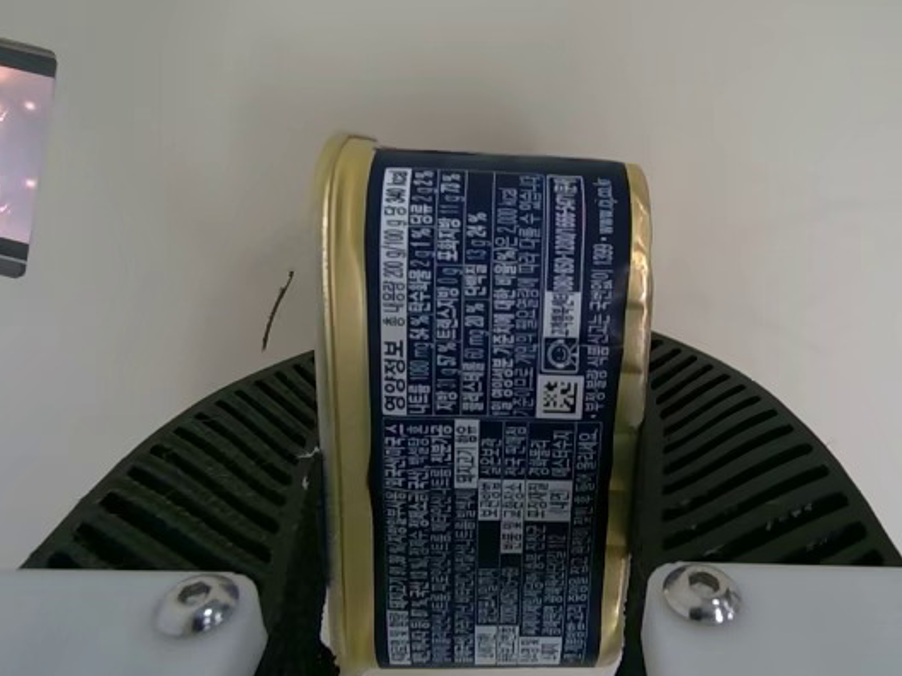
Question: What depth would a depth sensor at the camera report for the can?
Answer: The camera sees the can at a depth of 3.9 inches.

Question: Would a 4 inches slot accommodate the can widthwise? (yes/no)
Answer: yes

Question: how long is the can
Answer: End to end, the can spans about 3.2 inches.

